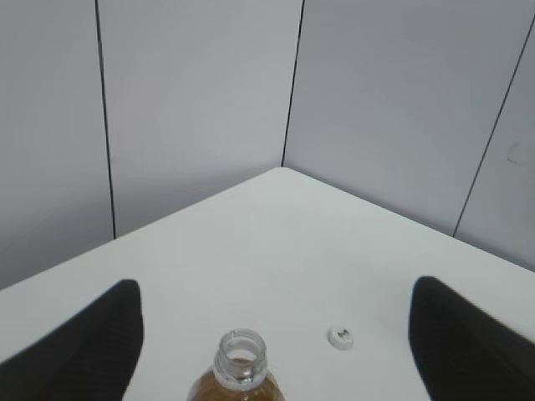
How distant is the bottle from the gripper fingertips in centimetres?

12.1 cm.

